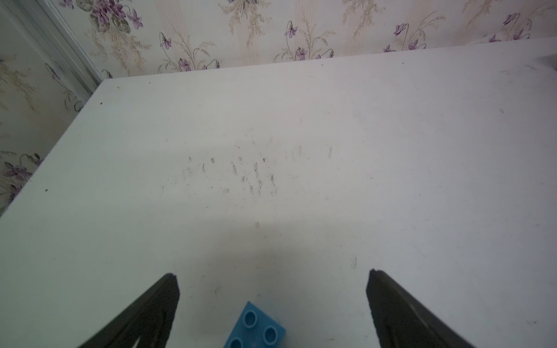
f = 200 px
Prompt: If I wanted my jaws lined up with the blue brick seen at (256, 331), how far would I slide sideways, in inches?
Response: Left by 0.5 inches

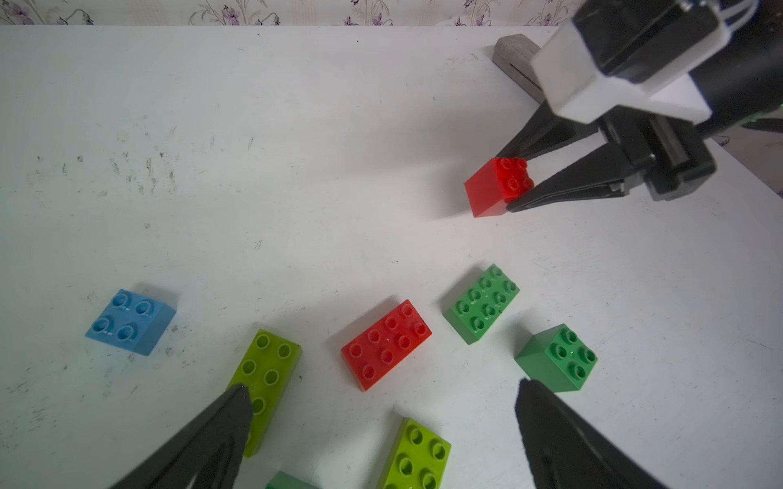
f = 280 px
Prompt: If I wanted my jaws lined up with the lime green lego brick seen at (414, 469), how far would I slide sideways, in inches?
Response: Right by 0.7 inches

